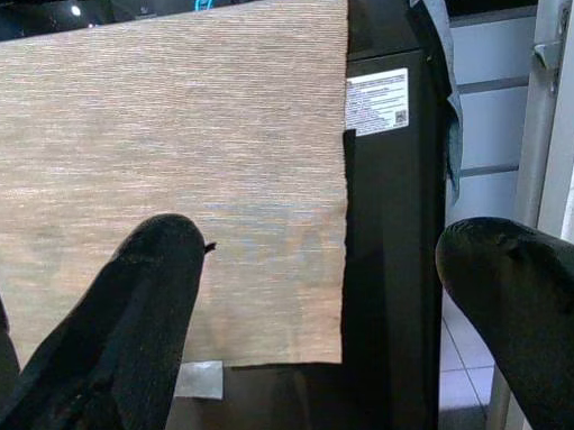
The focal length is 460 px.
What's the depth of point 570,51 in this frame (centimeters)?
25.5 cm.

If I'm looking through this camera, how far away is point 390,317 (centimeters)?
42.2 cm.

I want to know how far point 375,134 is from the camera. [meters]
0.332 m.

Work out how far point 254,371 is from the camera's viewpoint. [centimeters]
43.1 cm.

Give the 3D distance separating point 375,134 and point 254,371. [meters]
0.248 m.

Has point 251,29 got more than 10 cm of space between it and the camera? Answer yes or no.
Yes.

